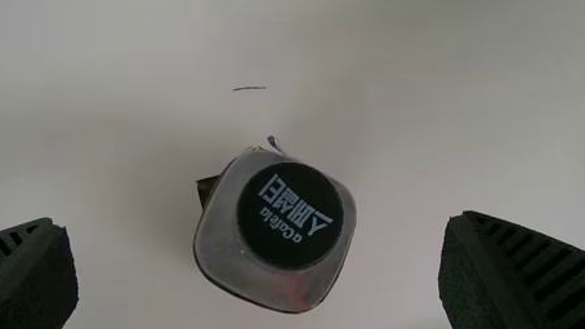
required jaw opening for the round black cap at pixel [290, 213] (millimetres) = 36
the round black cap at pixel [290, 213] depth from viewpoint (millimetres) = 174
